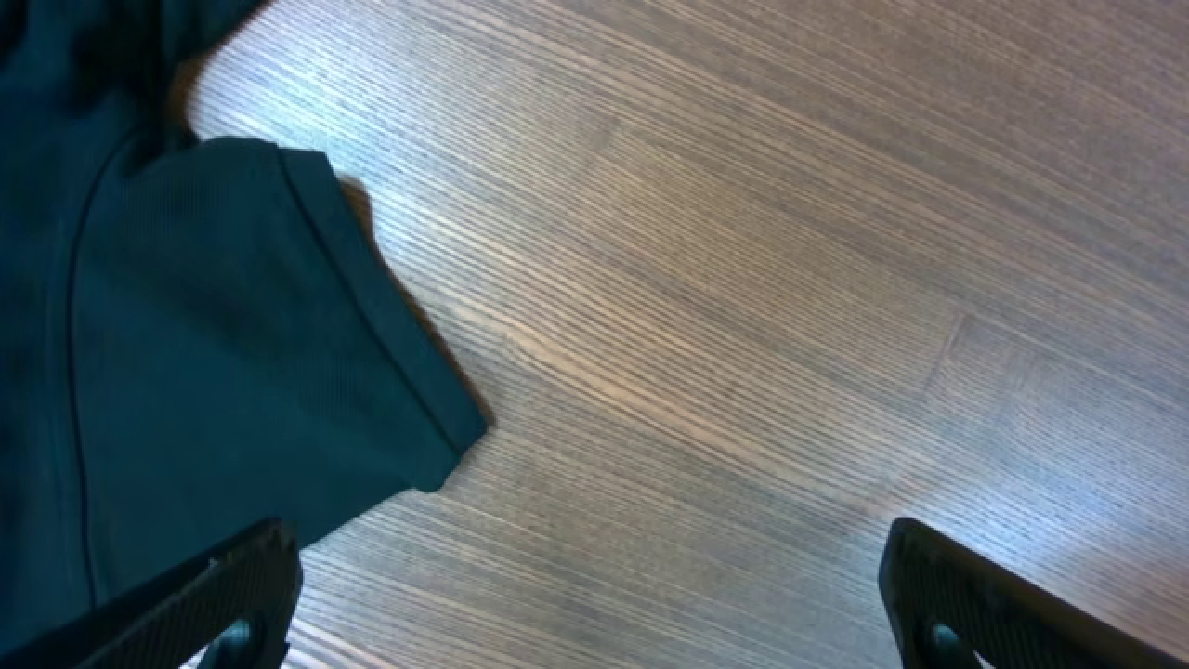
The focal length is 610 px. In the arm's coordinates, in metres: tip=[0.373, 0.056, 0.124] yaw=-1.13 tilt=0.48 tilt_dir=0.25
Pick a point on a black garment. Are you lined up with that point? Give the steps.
Black garment: pixel (233, 391)
Going straight down, the gripper lands at: (555, 430)
Error right in the picture ≈ -0.112 m
Error up in the picture ≈ 0.015 m
Picture right, in the arm's axes = (cos(yaw), sin(yaw)) = (cos(-1.13), sin(-1.13)) = (0.427, -0.904)
Picture up, in the arm's axes = (-sin(yaw), cos(yaw)) = (0.904, 0.427)
Move = error right × picture right + error up × picture up = -0.112 × (0.427, -0.904) + 0.015 × (0.904, 0.427) = (-0.034, 0.108) m
Target = tip + move = (0.373, 0.056) + (-0.034, 0.108) = (0.339, 0.164) m
Length of the move = √((-0.034)² + 0.108²) = 0.113 m
Lined up (within 0.02 m)? 0.113 ≥ 0.02, so no
